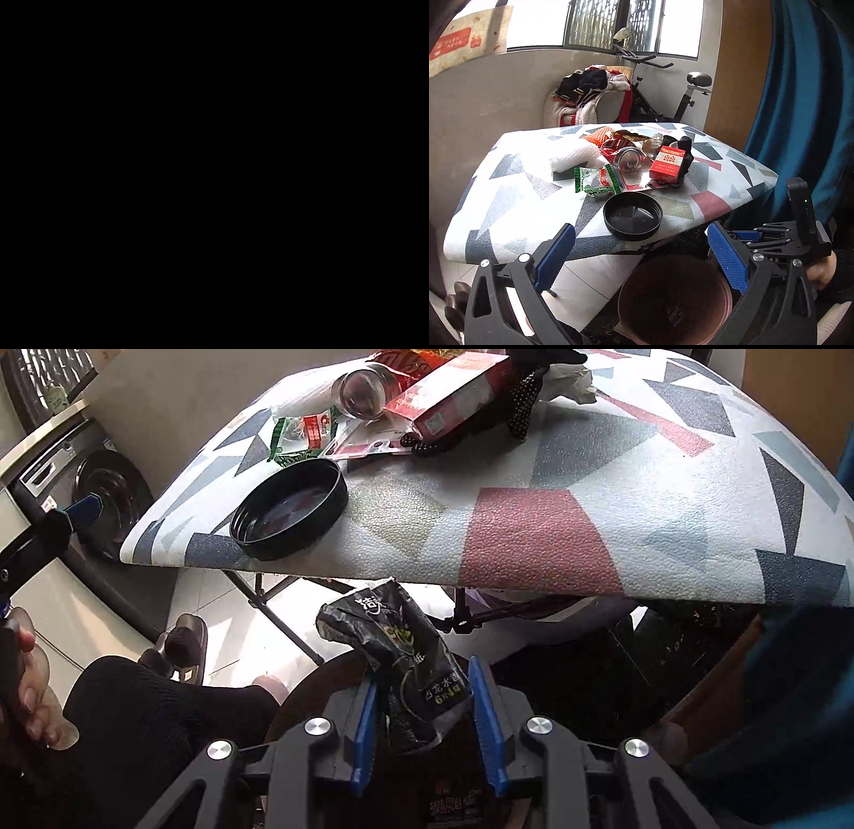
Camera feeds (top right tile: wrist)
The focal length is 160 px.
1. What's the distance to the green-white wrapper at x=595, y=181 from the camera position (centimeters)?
29.4 cm
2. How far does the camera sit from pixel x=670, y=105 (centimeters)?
144.3 cm
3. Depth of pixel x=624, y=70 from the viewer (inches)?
44.2 in
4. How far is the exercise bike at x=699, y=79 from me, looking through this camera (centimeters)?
99.2 cm
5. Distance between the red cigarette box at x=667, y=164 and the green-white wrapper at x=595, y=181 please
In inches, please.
5.7 in
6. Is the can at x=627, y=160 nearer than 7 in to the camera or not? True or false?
False
